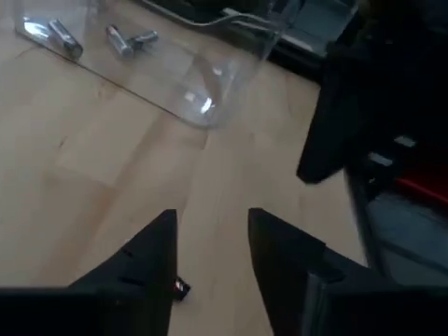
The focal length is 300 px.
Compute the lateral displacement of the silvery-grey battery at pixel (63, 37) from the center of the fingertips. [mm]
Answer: left: 125 mm
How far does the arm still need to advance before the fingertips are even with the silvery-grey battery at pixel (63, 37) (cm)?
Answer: 22.0 cm
